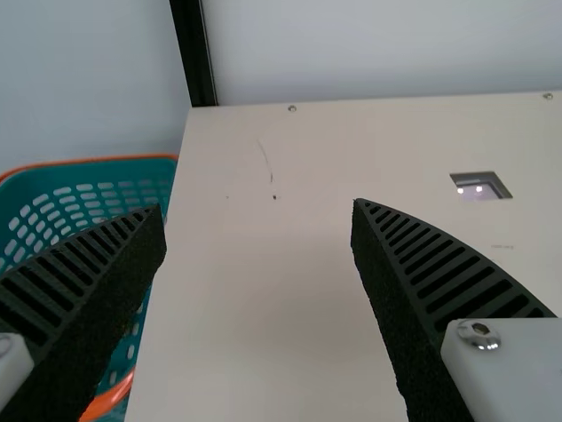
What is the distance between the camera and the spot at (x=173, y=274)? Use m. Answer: 0.357
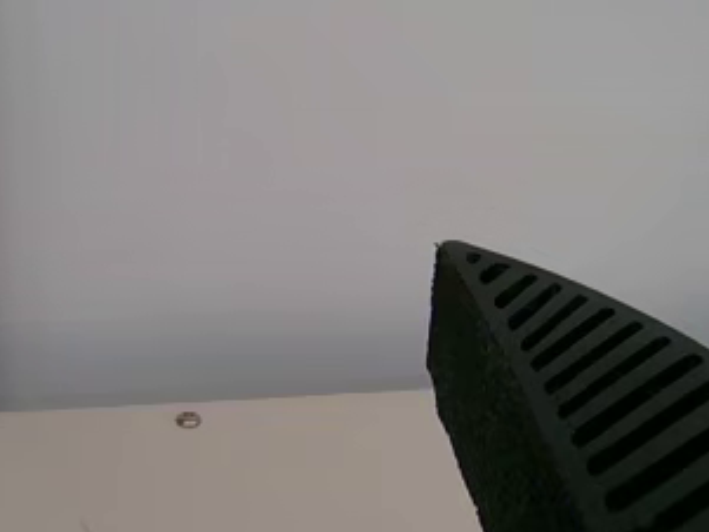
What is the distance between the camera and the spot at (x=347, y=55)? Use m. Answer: 0.524
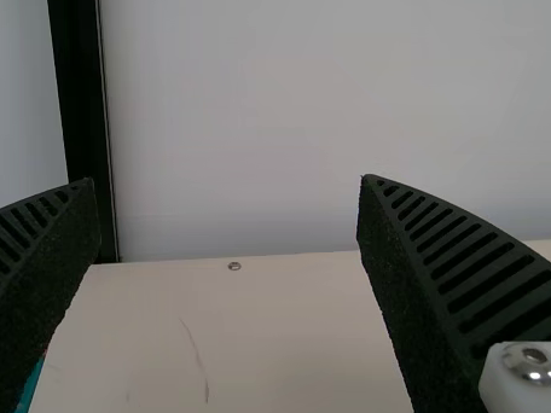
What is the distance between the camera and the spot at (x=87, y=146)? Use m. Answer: 0.464
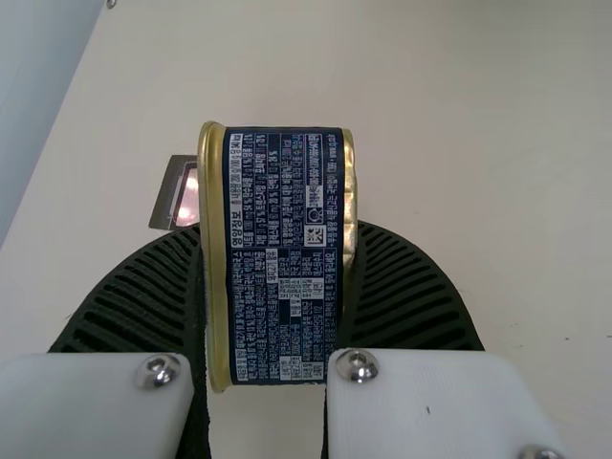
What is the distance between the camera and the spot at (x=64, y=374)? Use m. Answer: 0.066
